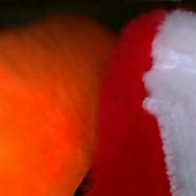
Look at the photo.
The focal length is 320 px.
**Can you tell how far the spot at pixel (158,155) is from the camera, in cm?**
5.6 cm.

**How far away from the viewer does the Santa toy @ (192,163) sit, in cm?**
5.1 cm.

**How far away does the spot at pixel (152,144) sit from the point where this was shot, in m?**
0.057 m.

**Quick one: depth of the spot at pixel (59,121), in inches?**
3.8 in.

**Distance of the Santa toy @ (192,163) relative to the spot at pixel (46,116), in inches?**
2.1 in.

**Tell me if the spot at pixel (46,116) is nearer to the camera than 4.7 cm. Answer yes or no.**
No.

